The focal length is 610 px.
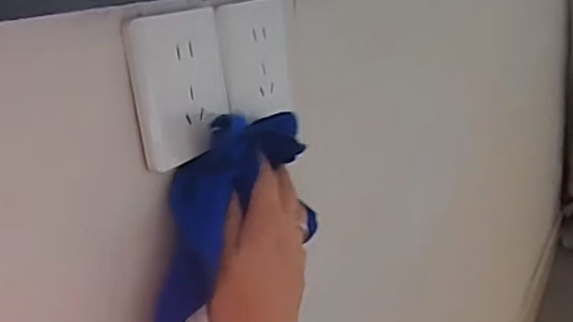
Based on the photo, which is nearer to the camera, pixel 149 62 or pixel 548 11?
pixel 149 62

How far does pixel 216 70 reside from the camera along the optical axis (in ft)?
1.294

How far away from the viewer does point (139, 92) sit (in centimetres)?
33.4

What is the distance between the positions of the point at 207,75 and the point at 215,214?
9.4 cm

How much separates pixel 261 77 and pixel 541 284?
1438 mm

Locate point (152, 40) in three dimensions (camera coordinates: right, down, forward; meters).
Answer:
(-0.075, -0.067, 0.337)

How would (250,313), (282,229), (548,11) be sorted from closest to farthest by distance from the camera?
(250,313), (282,229), (548,11)

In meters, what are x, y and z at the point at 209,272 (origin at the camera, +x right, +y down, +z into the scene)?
(-0.043, 0.063, 0.336)

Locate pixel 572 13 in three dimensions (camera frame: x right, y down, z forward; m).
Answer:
(0.777, -0.401, 1.793)

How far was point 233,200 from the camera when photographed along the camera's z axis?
14.71 inches

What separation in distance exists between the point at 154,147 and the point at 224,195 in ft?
0.160

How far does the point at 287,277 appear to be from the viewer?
356 millimetres

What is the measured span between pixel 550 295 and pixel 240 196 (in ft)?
4.719

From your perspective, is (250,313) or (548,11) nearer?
(250,313)

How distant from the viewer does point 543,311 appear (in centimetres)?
152.0

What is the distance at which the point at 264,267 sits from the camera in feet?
1.106

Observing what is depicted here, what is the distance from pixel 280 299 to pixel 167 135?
0.375 ft

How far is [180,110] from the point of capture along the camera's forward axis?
0.358 m

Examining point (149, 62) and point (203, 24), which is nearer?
point (149, 62)

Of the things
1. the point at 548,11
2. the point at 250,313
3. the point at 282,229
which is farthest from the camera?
the point at 548,11

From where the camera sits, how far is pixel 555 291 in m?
1.615

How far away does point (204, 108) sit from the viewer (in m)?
0.377

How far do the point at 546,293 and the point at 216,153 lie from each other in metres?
1.492
